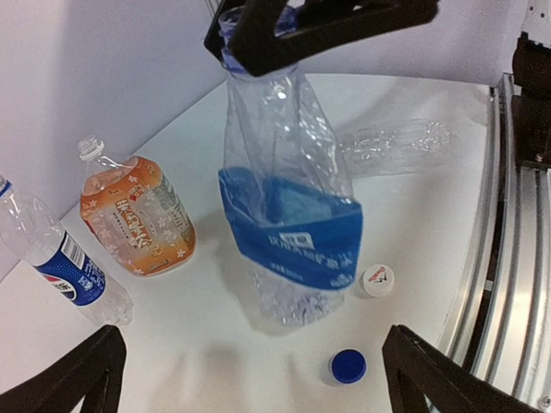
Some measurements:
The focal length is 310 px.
Prompt: If the wrist camera were aimed at the orange bottle at (132, 210), which way should it pan to aim at the white cap at (379, 276), left or right?
Response: right

Prompt: If this image is rotated 90 degrees clockwise, would the white cap at (379, 276) end up above or below the gripper?
Response: below

Prompt: Tracing a straight line with your finger from the blue cap at (348, 364) toward the orange bottle at (132, 210), do you move right or left?
Response: left

Prompt: Making a collage where they overlap and the real depth order is kept, which of the blue cap at (348, 364) or the orange bottle at (132, 210) goes behind?
Response: the orange bottle

Prompt: Would a leftward sideways sweep of the gripper, in the camera's view, be the direction that could clip the blue cap at (348, 364)?
Response: no

Prompt: Leaving out the nearer of the blue cap at (348, 364) and the orange bottle at (132, 210) to the camera, is the orange bottle at (132, 210) the one left?
Response: yes

